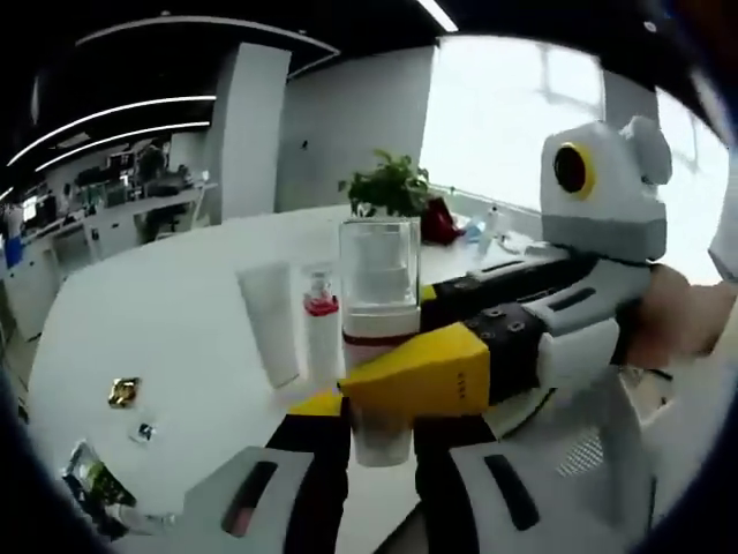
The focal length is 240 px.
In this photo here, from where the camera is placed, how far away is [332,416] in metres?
0.084

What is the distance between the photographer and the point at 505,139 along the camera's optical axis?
1.770 metres

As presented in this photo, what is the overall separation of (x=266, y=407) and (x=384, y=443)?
25.0cm

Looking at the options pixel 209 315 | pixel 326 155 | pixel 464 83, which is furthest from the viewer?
pixel 326 155

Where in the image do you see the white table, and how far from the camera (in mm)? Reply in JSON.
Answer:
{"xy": [173, 312], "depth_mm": 391}

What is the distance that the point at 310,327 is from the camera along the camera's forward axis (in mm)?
278

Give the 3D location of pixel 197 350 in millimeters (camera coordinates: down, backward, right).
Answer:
(124, -324, -301)

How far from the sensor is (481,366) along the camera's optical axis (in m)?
0.060

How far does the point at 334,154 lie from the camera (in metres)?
2.813

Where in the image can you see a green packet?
(92, 479)

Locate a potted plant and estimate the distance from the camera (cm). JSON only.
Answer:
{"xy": [392, 186], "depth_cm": 87.7}

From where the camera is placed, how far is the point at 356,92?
2387mm

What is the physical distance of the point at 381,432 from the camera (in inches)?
3.40

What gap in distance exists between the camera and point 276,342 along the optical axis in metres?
0.246

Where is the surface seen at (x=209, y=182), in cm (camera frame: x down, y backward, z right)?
(-116.7, -236.3, -204.5)

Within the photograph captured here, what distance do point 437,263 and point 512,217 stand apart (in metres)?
1.599

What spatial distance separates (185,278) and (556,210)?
74.3cm

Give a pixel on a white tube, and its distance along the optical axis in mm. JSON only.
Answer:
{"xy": [271, 324], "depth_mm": 235}

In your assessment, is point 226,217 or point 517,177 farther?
point 226,217

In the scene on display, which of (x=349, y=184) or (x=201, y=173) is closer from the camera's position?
(x=349, y=184)

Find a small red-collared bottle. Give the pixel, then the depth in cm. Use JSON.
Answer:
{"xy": [319, 329], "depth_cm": 27.9}

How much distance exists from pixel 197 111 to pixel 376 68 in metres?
3.964
